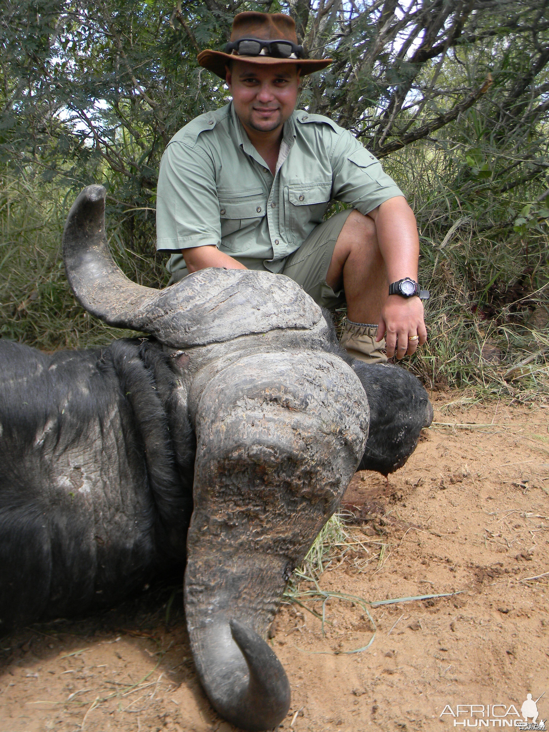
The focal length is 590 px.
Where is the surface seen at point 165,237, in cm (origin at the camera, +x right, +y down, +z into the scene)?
(-55, -65, 300)

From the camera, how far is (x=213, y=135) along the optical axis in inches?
123

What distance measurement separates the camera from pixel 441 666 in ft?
5.07

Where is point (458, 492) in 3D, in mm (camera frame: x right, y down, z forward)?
(767, 529, 2475)

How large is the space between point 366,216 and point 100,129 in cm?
176

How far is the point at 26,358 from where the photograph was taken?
168 centimetres

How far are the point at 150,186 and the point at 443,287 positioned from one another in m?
2.00

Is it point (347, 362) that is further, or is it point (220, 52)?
point (220, 52)

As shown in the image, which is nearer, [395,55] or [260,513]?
[260,513]

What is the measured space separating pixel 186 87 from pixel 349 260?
5.31 feet

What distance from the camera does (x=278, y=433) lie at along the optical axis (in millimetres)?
1325

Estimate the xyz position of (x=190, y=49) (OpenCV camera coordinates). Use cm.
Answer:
(-51, -192, 361)

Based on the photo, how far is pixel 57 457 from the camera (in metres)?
1.59

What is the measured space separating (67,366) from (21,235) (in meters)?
2.75

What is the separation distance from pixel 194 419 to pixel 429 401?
940 mm

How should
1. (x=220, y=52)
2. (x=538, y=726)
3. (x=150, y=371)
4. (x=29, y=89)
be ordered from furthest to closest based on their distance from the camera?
(x=29, y=89) → (x=220, y=52) → (x=150, y=371) → (x=538, y=726)

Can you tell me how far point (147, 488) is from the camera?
5.41 feet

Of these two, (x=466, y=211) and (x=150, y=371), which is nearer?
(x=150, y=371)

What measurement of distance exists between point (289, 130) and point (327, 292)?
0.89 m

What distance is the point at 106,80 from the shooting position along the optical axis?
3.45 metres

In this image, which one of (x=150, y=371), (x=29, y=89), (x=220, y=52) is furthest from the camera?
(x=29, y=89)

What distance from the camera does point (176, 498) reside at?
1.60 metres

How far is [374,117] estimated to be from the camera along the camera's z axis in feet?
13.0
